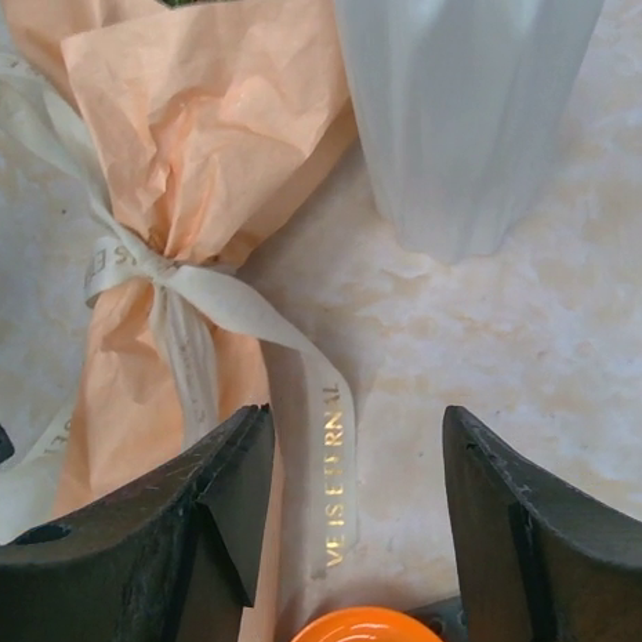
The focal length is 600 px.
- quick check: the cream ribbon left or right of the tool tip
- left
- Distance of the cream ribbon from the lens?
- 11.8 inches
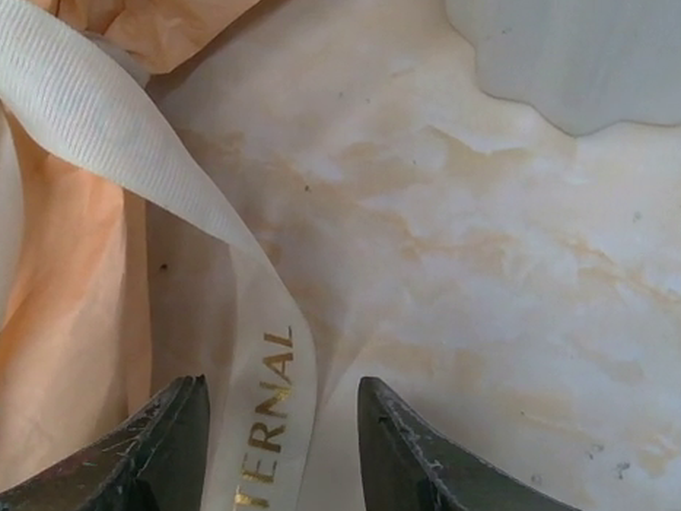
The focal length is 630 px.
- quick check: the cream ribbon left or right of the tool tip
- left
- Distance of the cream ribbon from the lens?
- 4.6 inches
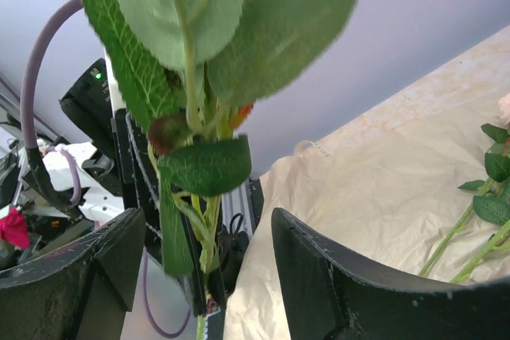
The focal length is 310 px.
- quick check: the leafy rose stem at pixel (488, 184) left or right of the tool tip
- right
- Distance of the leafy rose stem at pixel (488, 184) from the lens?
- 15.0 inches
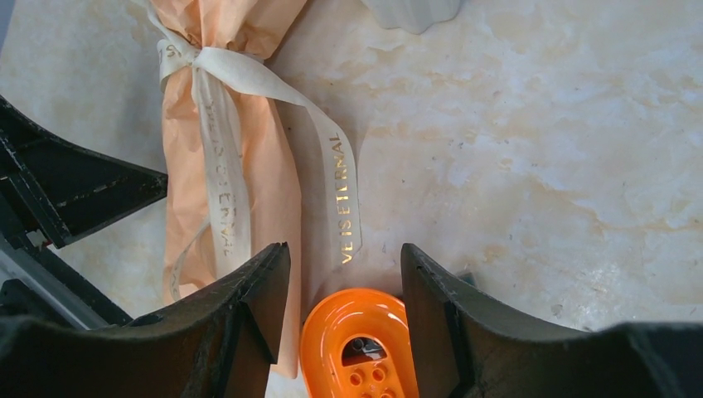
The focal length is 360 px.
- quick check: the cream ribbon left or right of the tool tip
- left
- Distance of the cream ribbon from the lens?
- 8.5 inches
